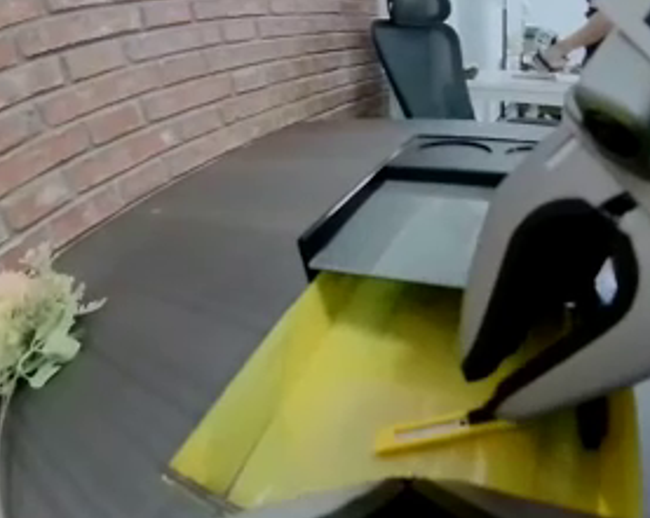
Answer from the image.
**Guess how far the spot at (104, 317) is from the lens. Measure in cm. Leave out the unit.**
35.2

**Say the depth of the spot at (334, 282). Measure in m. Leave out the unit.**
0.258

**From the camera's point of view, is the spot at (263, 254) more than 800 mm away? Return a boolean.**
false

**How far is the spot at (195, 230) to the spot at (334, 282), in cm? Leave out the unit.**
29.6

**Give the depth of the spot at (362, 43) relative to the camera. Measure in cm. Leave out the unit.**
119.8

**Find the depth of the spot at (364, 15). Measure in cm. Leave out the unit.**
117.7

